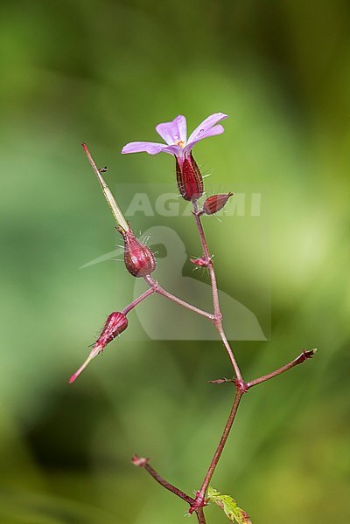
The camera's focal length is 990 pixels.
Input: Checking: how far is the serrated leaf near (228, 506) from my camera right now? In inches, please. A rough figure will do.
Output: 6
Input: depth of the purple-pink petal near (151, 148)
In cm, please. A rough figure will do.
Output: 16
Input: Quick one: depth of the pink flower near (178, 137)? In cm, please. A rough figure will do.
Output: 18
